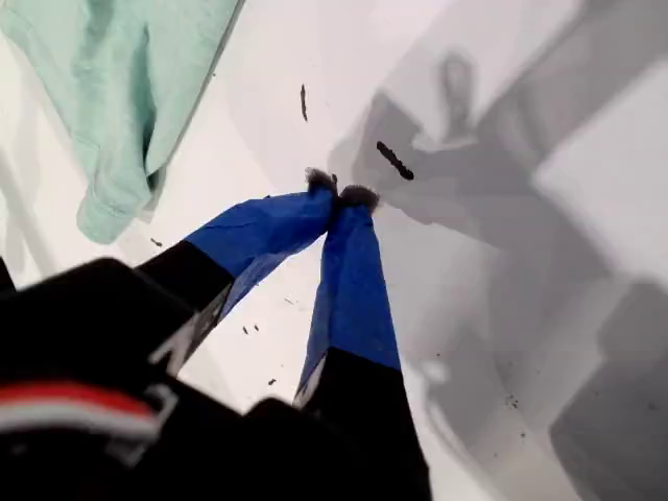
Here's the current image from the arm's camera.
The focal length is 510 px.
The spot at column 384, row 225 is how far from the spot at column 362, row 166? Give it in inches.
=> Around 0.8 in.
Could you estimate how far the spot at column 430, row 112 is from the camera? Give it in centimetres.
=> The depth is 13.2 cm.
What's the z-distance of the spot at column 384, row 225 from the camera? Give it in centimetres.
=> Approximately 15.6 cm.
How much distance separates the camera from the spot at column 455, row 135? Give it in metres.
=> It's about 0.129 m away.
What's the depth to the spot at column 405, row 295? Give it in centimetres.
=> Its depth is about 16.0 cm.
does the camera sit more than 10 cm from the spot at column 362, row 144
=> Yes.
